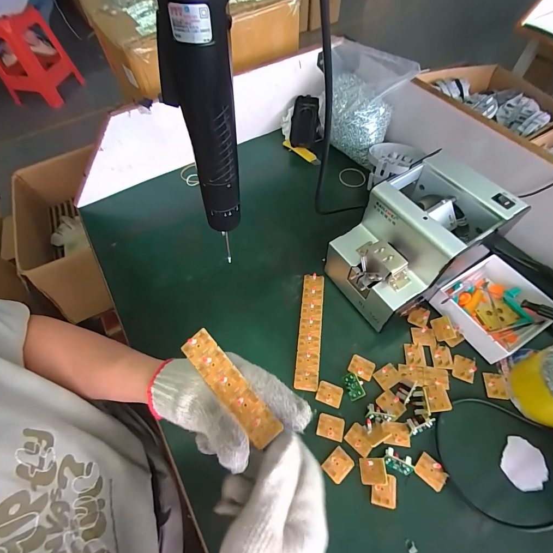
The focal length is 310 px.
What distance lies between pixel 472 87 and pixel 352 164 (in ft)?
2.987

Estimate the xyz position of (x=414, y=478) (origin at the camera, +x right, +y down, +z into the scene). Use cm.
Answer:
(15.1, 22.0, 33.8)

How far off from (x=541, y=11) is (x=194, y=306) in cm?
136.8

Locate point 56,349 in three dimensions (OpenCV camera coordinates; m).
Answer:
(-0.250, 0.083, 0.342)

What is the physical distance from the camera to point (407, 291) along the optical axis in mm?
369

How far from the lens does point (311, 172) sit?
2.011 ft

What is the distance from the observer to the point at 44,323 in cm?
37.0

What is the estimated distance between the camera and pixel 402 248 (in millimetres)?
393

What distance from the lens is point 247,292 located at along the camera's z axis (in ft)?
1.551

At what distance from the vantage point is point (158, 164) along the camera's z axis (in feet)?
1.923

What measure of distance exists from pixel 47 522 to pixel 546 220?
25.59 inches

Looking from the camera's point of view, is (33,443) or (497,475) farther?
(497,475)

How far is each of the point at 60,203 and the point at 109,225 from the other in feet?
2.064

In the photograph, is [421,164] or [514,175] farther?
[514,175]

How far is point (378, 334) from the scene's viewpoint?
1.409ft

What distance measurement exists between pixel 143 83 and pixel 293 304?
48.6cm

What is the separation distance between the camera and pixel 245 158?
646 millimetres

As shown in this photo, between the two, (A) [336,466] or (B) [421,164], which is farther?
(B) [421,164]

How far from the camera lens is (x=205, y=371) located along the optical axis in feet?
0.950

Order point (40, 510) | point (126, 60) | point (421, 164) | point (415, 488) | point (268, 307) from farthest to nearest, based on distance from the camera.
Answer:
point (126, 60)
point (268, 307)
point (421, 164)
point (415, 488)
point (40, 510)

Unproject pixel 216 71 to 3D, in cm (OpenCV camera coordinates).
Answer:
(-3.5, -12.0, 17.8)

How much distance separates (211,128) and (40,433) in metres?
0.289

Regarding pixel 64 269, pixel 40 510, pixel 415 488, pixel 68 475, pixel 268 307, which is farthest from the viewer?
pixel 64 269
